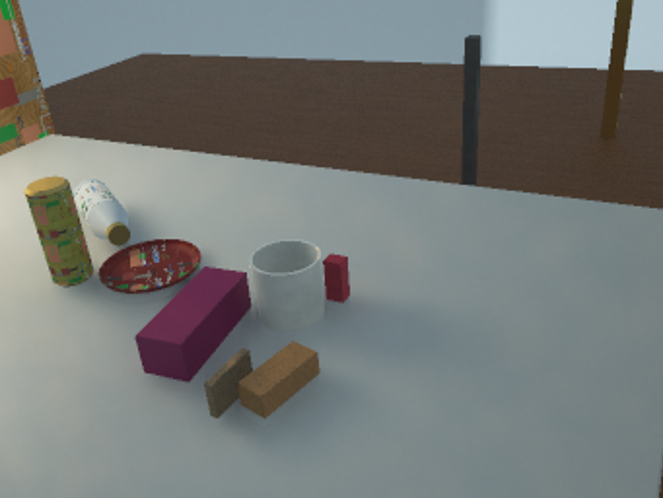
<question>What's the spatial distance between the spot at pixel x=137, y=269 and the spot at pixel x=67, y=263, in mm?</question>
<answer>88</answer>
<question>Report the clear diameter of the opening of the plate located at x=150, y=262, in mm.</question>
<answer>127</answer>
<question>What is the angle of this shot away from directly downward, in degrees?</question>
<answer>61</answer>
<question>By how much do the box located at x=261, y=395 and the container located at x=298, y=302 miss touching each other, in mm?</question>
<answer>53</answer>
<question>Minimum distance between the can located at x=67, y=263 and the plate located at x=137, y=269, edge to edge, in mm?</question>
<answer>11</answer>
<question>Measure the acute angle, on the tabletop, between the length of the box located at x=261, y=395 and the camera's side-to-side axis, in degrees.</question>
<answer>51</answer>
